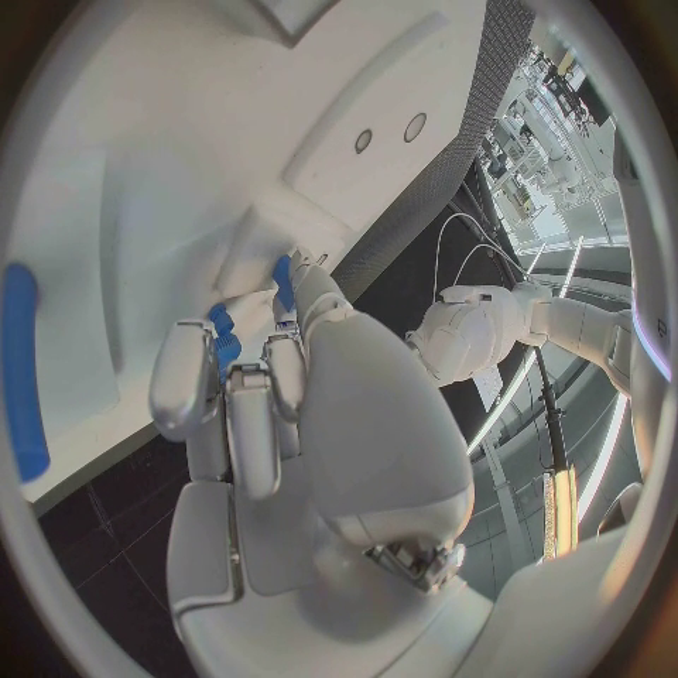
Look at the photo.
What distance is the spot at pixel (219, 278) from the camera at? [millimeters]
101 mm
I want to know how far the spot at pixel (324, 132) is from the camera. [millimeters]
68 mm
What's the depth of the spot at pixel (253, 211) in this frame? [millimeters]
84 mm
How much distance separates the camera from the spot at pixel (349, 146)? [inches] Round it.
3 in
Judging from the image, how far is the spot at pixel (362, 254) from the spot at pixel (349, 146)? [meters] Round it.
0.23 m
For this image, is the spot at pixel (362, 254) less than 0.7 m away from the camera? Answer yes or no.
Yes
